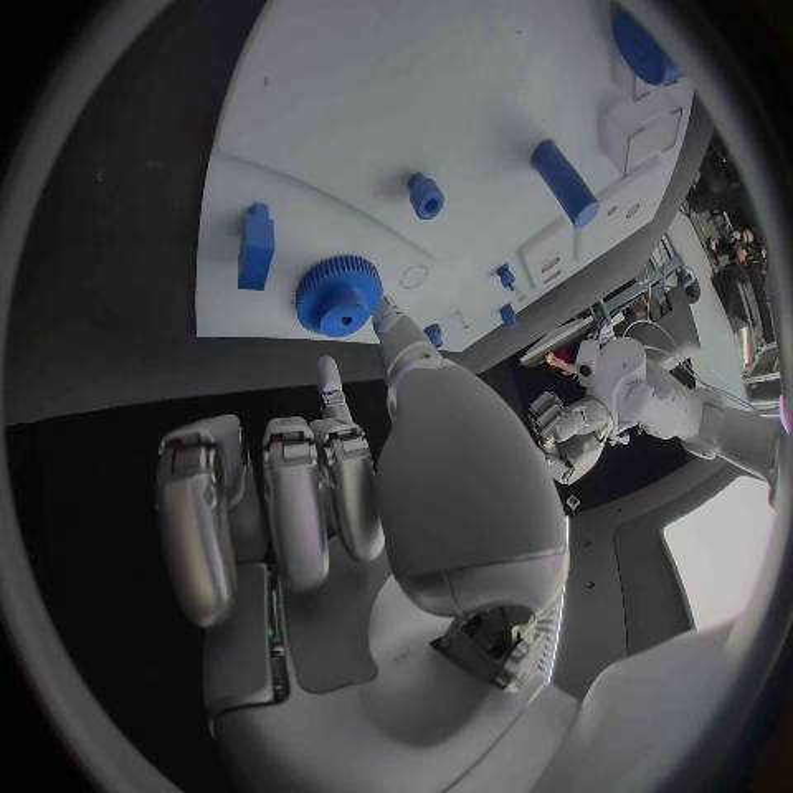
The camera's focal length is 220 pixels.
i need to know: does the blue gear go farther from the camera or closer to the camera when it's moved to the blue block seen at (x=256, y=248)? -> closer
Which direction must the blue block seen at (x=256, y=248) be moved, horizontally, to be centred in the photograph? -> right
